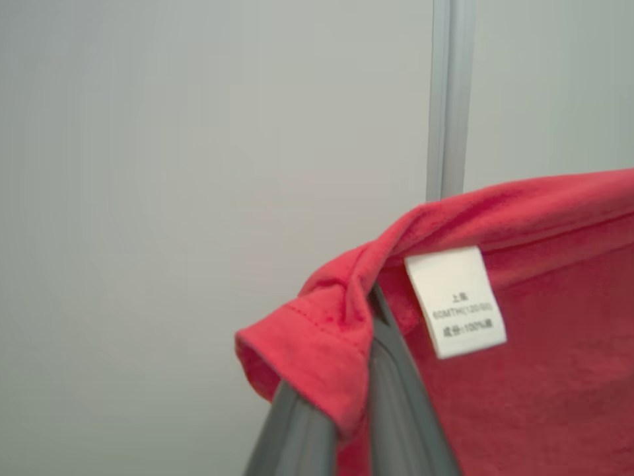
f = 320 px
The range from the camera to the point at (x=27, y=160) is 0.35 metres.
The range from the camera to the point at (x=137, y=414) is 0.42 metres.
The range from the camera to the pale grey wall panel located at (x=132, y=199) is 0.38 metres.
